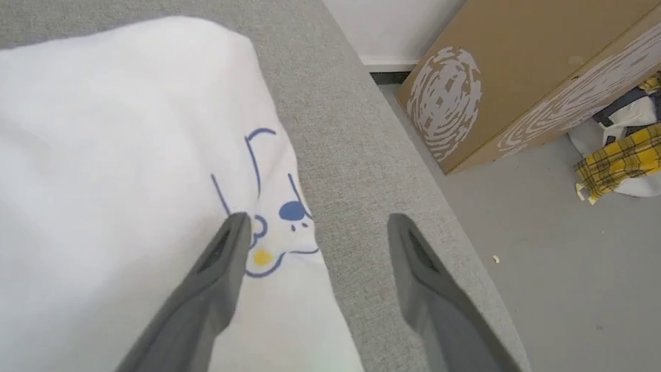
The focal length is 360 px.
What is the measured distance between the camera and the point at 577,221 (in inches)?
37.50

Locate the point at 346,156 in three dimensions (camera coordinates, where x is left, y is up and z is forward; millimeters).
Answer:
(-10, 19, 236)

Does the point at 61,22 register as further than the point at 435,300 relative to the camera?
Yes

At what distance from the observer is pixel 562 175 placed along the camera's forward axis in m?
1.01

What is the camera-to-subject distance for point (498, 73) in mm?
639

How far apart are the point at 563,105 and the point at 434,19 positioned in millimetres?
308

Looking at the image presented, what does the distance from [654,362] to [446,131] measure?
0.70m

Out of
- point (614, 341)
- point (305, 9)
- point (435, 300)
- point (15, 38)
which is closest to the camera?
point (435, 300)

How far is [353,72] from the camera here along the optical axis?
0.989 ft

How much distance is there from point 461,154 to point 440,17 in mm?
295

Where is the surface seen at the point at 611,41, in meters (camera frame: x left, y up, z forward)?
(-0.388, 0.200, 0.488)

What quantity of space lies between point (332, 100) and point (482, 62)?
51.0cm

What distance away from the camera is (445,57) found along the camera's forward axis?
0.72 metres

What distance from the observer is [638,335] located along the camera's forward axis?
81.5 centimetres

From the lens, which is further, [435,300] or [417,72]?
[417,72]

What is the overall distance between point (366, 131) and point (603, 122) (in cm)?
95.0

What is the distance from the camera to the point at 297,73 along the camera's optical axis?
263mm

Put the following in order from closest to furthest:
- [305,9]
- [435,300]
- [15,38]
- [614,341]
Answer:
[435,300], [15,38], [305,9], [614,341]

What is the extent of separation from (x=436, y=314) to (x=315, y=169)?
14.8cm

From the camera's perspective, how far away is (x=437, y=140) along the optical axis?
785mm

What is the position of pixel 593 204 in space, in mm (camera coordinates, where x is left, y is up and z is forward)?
(-743, -52, 1022)

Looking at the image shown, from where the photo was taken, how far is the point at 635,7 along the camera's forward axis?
456 mm
